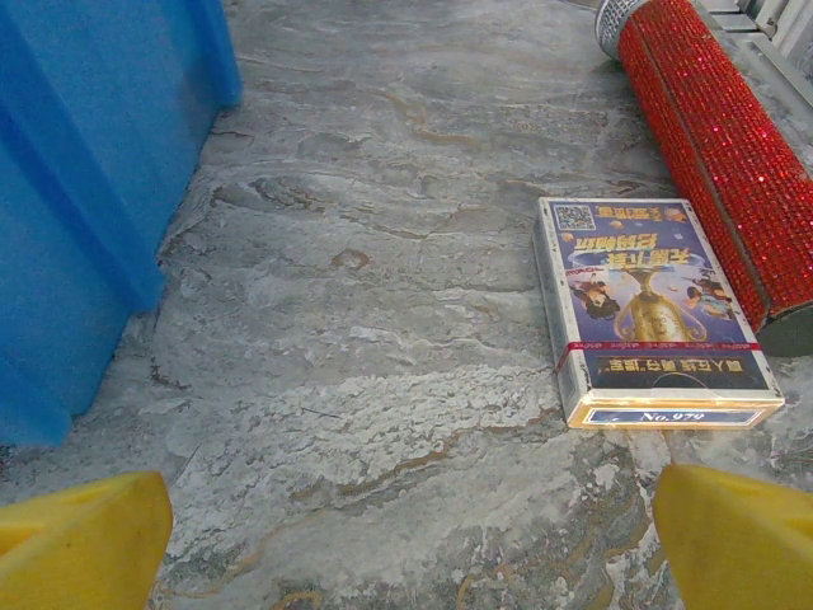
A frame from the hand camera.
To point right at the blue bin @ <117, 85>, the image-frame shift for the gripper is up.
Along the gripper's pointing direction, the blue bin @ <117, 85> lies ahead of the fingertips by 0.110 m.
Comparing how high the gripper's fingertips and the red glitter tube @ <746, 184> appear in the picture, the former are lower.
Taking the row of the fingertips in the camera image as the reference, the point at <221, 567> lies below it.
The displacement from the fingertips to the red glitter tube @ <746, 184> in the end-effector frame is 0.120 m to the right, 0.036 m up and 0.108 m forward.
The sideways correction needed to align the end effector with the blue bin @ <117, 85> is 0.097 m to the left.
